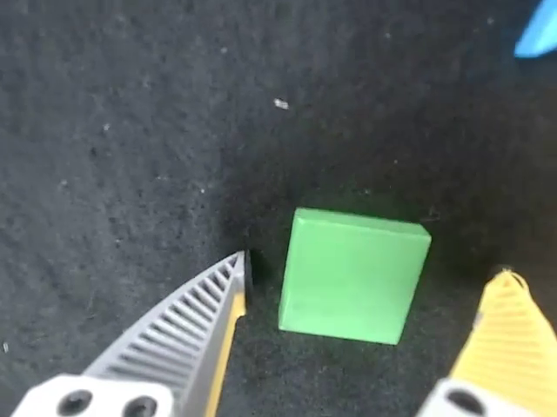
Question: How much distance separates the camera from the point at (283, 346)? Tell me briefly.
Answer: 127 mm, roughly.

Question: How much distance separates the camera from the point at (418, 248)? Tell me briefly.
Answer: 104 mm, roughly.

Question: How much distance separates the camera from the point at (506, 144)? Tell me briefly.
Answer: 103 mm, roughly.

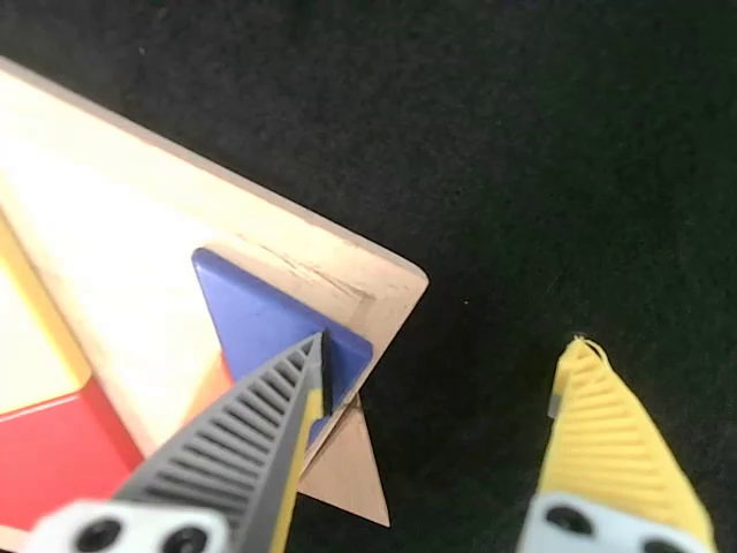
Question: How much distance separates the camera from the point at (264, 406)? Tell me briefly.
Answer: 101 mm, roughly.

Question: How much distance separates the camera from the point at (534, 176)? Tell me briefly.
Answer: 125 mm, roughly.

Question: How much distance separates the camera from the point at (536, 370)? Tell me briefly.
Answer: 147 mm, roughly.

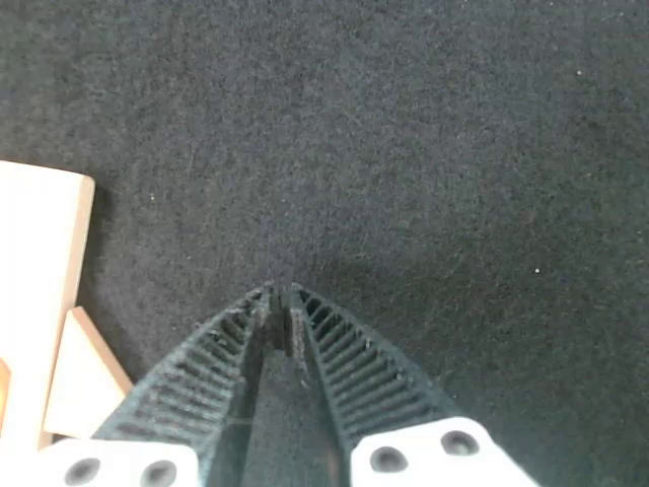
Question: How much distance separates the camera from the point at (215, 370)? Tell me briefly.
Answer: 96 mm, roughly.

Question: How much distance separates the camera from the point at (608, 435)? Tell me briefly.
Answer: 141 mm, roughly.

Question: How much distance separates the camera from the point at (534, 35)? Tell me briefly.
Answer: 144 mm, roughly.

